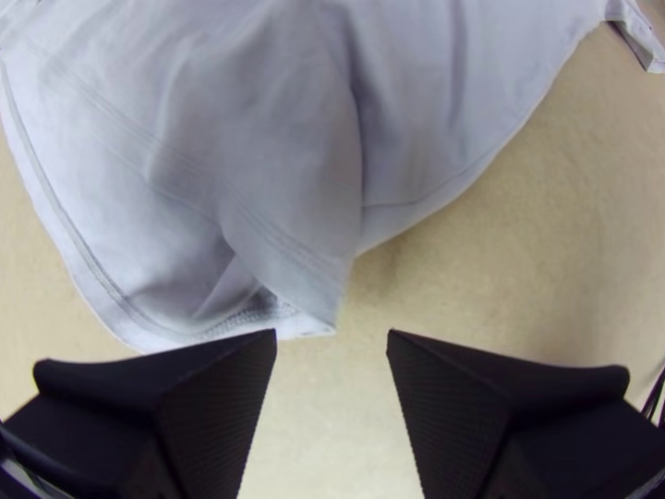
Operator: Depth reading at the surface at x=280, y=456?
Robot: 0.134 m.
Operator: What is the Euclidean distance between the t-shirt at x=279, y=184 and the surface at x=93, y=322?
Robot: 0.122 m.
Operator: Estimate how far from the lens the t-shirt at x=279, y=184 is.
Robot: 0.120 m.
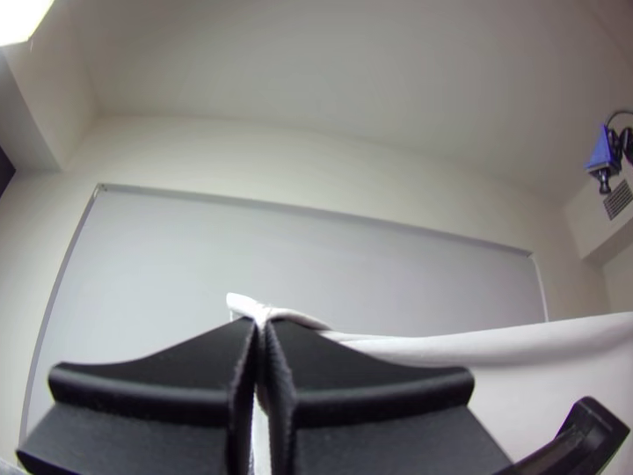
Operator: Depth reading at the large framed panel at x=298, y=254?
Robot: 0.870 m.
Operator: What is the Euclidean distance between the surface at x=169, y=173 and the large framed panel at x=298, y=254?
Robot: 0.536 m.
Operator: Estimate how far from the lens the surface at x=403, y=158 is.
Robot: 1.157 m.
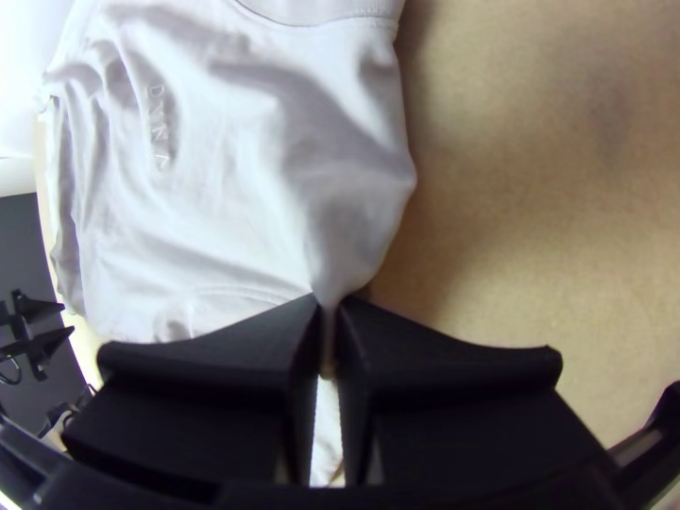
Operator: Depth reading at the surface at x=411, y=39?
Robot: 0.093 m.
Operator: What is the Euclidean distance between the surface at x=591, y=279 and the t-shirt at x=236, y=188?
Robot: 0.145 m.
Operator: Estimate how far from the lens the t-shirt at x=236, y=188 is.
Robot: 0.135 m.
